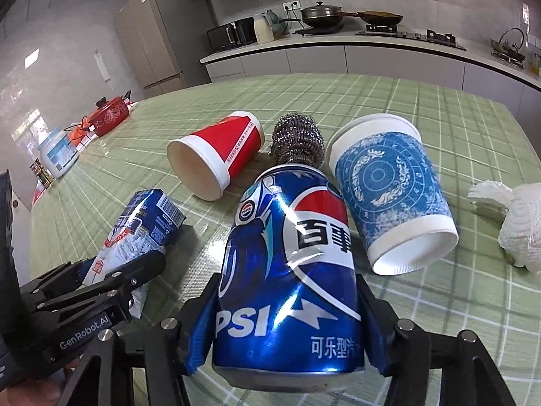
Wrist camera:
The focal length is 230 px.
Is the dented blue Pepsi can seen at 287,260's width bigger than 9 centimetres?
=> no
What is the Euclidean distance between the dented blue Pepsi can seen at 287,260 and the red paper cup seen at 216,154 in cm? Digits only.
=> 12.5
